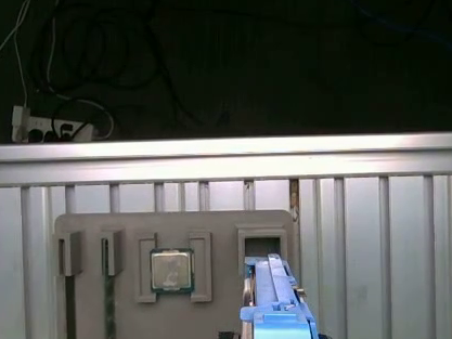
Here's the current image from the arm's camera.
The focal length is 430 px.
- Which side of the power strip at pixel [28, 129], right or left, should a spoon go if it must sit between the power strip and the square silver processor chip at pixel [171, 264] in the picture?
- Right
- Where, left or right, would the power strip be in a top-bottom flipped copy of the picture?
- Left
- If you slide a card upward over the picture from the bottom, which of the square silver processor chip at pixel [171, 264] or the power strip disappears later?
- The power strip
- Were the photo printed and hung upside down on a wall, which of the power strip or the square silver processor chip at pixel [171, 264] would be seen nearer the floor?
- The power strip
